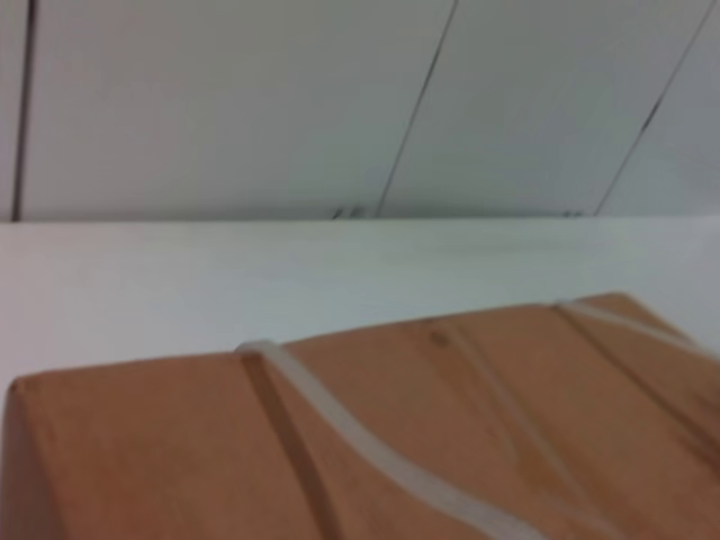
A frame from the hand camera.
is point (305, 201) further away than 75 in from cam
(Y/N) N
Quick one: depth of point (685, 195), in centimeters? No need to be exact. It's roughly 115 cm from the lens.
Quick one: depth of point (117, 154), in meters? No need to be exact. Estimated at 0.62 m.
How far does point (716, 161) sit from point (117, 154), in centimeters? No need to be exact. Just about 95 cm.
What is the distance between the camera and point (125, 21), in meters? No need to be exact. Around 0.56 m.
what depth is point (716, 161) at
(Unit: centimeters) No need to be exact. 113 cm, roughly.
